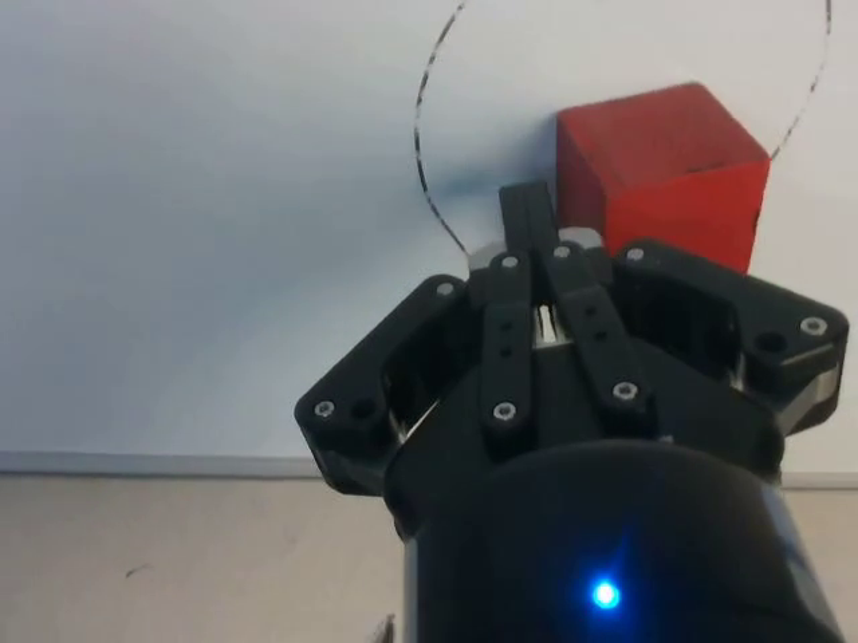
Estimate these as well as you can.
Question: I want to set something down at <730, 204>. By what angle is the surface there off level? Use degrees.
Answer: 2

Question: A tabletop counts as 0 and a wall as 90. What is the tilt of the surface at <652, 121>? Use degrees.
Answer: 89

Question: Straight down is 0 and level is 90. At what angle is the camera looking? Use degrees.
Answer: 44

